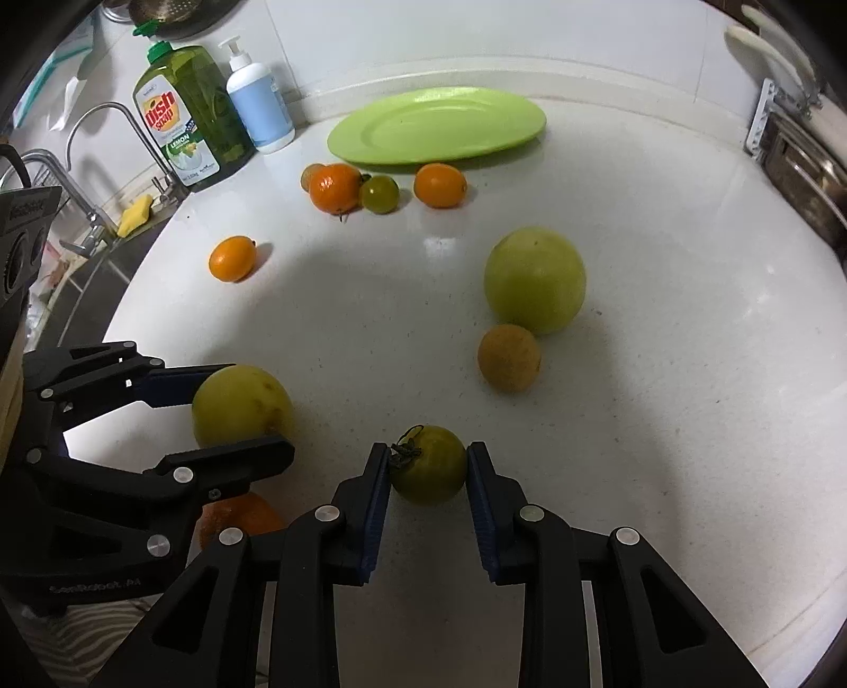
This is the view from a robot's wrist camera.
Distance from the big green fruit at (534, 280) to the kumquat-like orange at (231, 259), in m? About 0.199 meters.
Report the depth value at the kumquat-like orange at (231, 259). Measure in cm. About 19.4 centimeters.
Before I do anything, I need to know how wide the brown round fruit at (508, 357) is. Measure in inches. About 1.1 inches.
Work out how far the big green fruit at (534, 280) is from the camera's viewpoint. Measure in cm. About 12.8 centimeters.
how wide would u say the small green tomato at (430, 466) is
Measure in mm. About 27 millimeters.
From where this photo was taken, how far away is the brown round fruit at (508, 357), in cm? About 13.0 centimeters.
